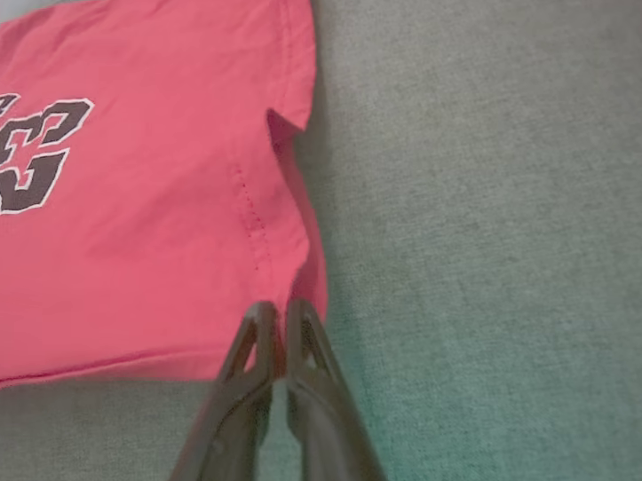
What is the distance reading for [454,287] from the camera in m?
0.154

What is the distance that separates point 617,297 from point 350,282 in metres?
0.083

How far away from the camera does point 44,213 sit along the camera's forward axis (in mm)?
205

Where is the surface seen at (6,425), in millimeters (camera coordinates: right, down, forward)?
(-137, 81, 170)

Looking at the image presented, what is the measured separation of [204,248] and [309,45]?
115 mm

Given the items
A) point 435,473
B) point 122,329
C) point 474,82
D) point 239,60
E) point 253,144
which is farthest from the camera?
point 239,60

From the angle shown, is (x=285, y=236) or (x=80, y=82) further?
(x=80, y=82)

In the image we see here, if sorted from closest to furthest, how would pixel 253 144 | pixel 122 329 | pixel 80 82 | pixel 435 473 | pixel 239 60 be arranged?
pixel 435 473 → pixel 122 329 → pixel 253 144 → pixel 239 60 → pixel 80 82

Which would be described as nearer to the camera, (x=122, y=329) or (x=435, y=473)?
(x=435, y=473)

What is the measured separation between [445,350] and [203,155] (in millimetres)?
121

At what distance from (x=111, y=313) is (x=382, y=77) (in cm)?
15.5

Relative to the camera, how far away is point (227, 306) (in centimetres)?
14.1

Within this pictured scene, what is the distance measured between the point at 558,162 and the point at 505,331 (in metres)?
0.067

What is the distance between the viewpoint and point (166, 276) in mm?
160

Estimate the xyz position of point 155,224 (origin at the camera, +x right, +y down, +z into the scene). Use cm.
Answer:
(-6.8, -0.7, 17.5)

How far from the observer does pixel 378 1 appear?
0.239 m

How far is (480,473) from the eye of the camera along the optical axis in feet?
0.422

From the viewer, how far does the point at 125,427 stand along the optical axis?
0.522 ft

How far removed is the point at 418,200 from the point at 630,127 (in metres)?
0.078

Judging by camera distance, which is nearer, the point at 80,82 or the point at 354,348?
the point at 354,348

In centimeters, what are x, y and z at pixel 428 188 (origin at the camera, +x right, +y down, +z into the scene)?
(4.0, -1.9, 17.4)

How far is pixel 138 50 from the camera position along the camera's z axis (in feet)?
0.859

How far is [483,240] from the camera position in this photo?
16.0cm
